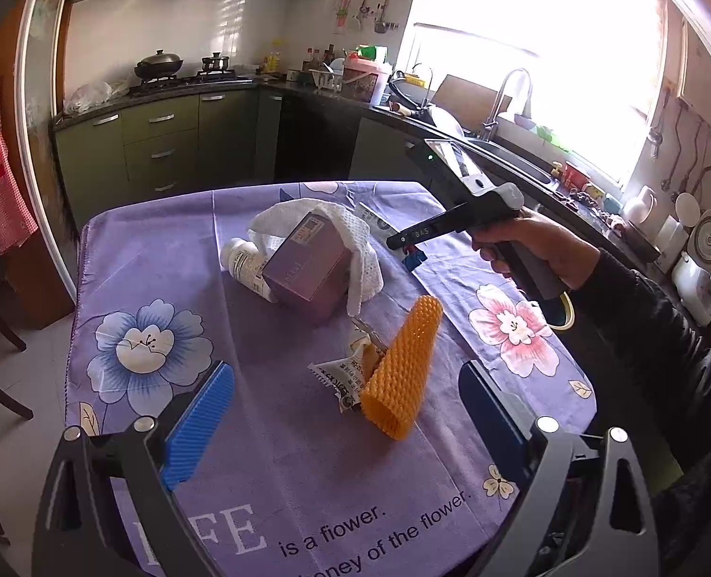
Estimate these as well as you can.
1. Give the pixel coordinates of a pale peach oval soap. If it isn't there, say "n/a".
n/a
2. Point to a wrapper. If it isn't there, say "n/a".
(342, 378)
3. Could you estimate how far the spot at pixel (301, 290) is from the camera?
23.8 centimetres
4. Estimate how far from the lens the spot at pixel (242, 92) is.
137.9 centimetres
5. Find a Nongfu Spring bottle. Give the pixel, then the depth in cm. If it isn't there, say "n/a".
n/a
